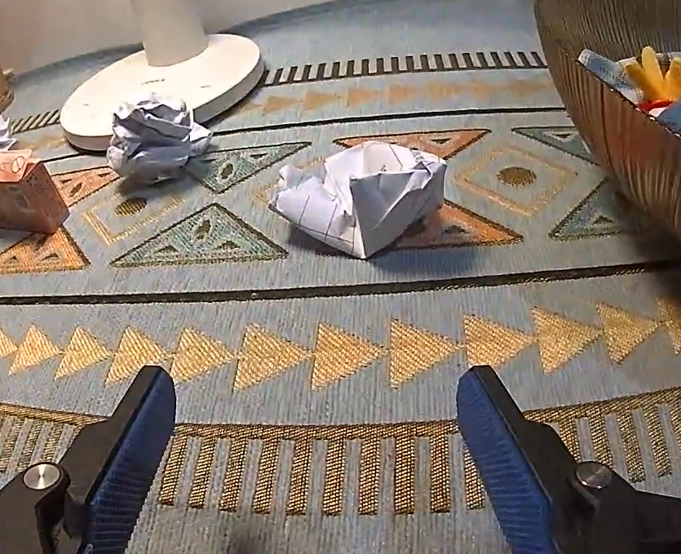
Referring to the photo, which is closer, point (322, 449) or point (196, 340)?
point (322, 449)

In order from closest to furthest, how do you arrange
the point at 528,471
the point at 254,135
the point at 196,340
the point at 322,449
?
1. the point at 528,471
2. the point at 322,449
3. the point at 196,340
4. the point at 254,135

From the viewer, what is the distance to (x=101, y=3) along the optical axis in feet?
1.260

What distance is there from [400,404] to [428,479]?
0.029 metres

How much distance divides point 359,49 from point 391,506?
33.2 cm

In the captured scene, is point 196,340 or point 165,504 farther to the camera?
point 196,340

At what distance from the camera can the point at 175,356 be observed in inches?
7.33

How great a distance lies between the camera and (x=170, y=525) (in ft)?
0.458

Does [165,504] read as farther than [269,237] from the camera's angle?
No

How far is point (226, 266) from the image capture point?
0.217 m

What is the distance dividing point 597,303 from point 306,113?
20.6cm

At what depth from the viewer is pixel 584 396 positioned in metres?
0.154

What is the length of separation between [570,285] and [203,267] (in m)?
0.157

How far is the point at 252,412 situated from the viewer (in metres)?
0.167

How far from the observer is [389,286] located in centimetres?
19.9

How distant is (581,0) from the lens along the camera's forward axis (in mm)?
228

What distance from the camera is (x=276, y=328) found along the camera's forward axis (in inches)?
7.52

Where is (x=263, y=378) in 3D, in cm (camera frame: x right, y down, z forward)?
(-2.7, 3.7, 17.6)

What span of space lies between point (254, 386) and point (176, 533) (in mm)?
59

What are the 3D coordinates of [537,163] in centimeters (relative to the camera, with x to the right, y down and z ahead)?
(10.3, -5.7, 24.3)

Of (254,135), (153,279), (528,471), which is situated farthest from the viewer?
(254,135)

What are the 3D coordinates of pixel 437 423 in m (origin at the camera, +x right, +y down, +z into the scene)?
(0.032, 0.047, 0.156)

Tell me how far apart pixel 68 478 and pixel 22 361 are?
153mm
